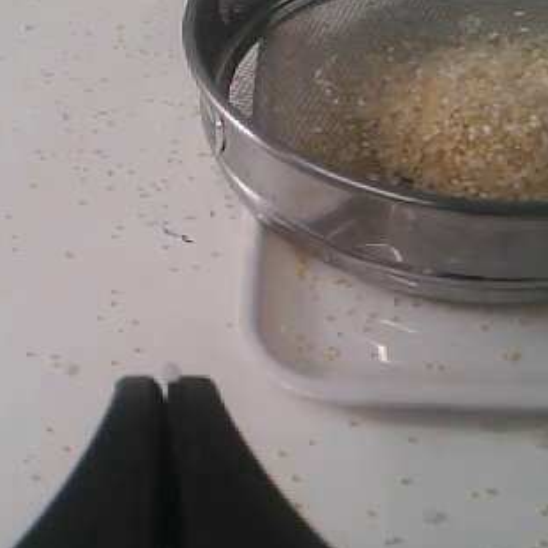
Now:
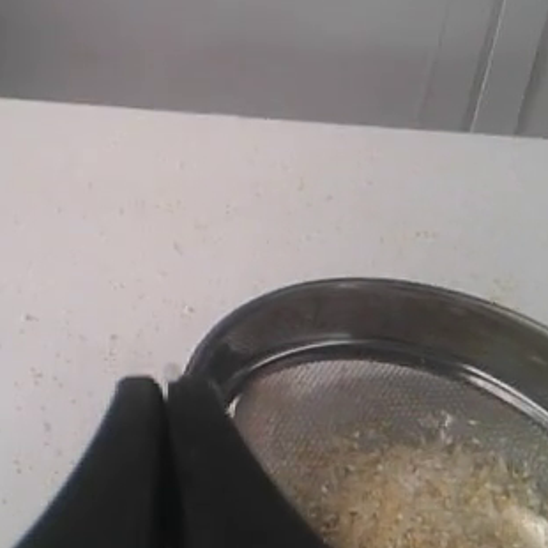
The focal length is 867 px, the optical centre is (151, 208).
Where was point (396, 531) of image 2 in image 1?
[442, 114]
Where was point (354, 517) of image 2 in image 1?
[395, 115]
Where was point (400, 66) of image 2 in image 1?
out of view
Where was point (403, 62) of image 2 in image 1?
out of view
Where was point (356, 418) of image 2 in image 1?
[389, 35]
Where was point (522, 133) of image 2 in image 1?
out of view
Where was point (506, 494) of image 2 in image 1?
out of view
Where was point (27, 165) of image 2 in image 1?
out of view
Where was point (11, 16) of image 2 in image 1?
out of view
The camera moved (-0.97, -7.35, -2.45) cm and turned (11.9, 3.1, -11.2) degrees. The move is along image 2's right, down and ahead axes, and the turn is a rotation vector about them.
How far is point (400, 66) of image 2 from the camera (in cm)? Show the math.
Match in image 1: out of view, so can't triangulate
Estimated depth: about 97.2 cm
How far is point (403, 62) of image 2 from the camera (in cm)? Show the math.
Match in image 1: out of view, so can't triangulate
Estimated depth: about 96.9 cm
